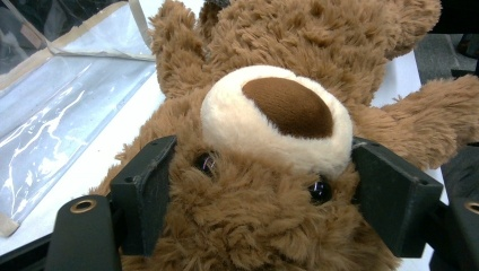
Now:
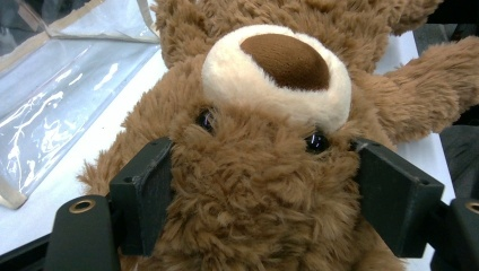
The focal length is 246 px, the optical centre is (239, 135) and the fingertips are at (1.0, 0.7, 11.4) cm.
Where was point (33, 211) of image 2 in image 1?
[25, 239]
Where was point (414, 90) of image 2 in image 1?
[411, 127]
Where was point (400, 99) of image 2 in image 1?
[398, 136]
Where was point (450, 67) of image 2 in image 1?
[448, 105]
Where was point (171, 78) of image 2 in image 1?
[168, 113]
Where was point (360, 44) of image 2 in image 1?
[358, 78]
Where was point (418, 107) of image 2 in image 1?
[416, 144]
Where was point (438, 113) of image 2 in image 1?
[436, 150]
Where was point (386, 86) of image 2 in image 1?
[384, 121]
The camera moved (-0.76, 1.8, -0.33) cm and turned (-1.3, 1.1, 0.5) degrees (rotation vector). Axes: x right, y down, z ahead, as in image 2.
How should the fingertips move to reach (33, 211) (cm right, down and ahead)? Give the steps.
Match in image 1: (25, 239)
Lens distortion: small
Without the rotation = (25, 239) rotated by (1.3, -1.1, -0.5) degrees = (20, 236)
Parallax in y = 236 - 211 = 25 px
Pixels from centre = 236 - 135 = 101 px
Depth = (focal length * move down - pixels from centre * move ahead) / parallax = (246 * 1.8 - 101 * (-0.33)) / 25 = (442.8 - (-33.33)) / 25 = 476.13 / 25 = 19.0 cm
Right of the camera ≈ -16.1 cm
Down from the camera ≈ 5.9 cm
Offset = (right, down, depth) - fingertips = (-16.1, 5.9, 19.0) - (1.0, 0.7, 11.4) = (-17.1, 5.2, 7.6) cm
Would the fingertips close on that exact spot? no
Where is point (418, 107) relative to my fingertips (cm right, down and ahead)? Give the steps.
Match in image 1: (416, 144)
Lens distortion: small
Without the rotation = (416, 144) rotated by (1.3, -1.1, -0.5) degrees = (409, 137)
Parallax in y = 137 - 107 = 30 px
Pixels from centre = 137 - 135 = 2 px
Depth = (focal length * move down - pixels from centre * move ahead) / parallax = (246 * 1.8 - 2 * (-0.33)) / 30 = (442.8 - (-0.66)) / 30 = 443.46 / 30 = 14.8 cm
Right of the camera = (x - centre x) * depth / focal length = (418 - 239) * 14.8 / 246 = 10.8 cm
Down from the camera = (y - centre y) * depth / focal length = (107 - 135) * 14.8 / 246 = -1.7 cm
Offset = (right, down, depth) - fingertips = (10.8, -1.7, 14.8) - (1.0, 0.7, 11.4) = (9.8, -2.4, 3.4) cm
Would the fingertips close on that exact spot? no
